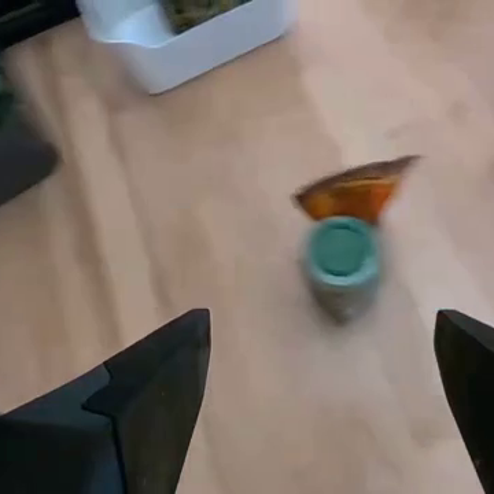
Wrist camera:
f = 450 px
Prompt: If the gripper sweeps from the far left of the camera view to the far right, does it pass the brown packet near (353, 192) before or after passing its current position?
Response: after

Prompt: If air were blown at the green-lidded jar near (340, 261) from the outside inward toward the photo's middle, which way would the green-lidded jar be pushed, left or right?
Response: left

Prompt: With the camera turning leftward, would whatever is at the centre of the current view leave the shot earlier or later than the green-lidded jar?
Response: later

Prompt: Seen from the camera, would moving leftward make the gripper's sideways miss of the brown packet near (353, 192) worse?
Response: yes

